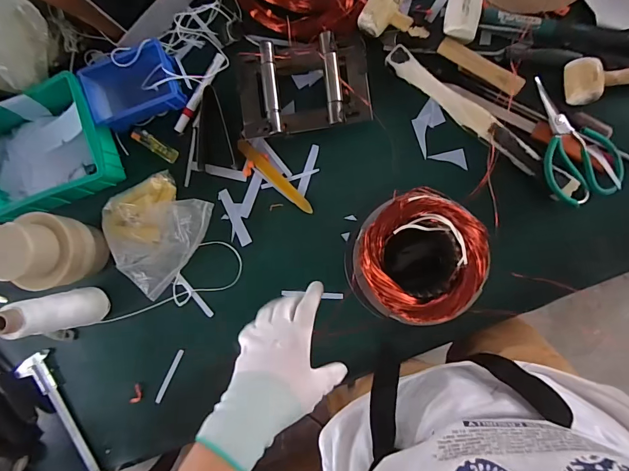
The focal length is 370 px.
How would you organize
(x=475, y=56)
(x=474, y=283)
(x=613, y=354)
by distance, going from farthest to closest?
(x=613, y=354)
(x=475, y=56)
(x=474, y=283)

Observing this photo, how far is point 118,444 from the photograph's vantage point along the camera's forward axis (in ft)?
2.054

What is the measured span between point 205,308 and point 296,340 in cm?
28.4

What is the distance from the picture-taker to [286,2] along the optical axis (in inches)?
23.04

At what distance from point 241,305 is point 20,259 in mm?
307

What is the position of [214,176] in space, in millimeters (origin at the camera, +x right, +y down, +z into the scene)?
(-167, -98, 615)

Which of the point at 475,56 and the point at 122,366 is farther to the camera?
the point at 122,366

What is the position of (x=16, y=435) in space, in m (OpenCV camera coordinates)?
(-0.522, 0.351, 0.649)

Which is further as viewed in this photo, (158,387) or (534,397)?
(158,387)

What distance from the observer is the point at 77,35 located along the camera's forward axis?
61.0 centimetres

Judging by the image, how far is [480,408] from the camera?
34.9 centimetres

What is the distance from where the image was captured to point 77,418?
0.636 m

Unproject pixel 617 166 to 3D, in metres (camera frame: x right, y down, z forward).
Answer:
(0.423, -0.096, 0.517)

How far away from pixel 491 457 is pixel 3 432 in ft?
2.576

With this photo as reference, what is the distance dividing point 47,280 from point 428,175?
589mm

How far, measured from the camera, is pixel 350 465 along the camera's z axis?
0.413m

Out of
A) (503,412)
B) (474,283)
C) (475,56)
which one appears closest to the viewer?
(503,412)

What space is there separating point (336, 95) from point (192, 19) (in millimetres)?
287

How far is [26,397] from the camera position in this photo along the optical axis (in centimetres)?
64.6

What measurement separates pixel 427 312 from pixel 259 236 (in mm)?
309

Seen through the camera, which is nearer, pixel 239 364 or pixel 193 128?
pixel 239 364

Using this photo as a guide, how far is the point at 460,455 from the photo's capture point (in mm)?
264

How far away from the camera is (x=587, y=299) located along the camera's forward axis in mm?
1241
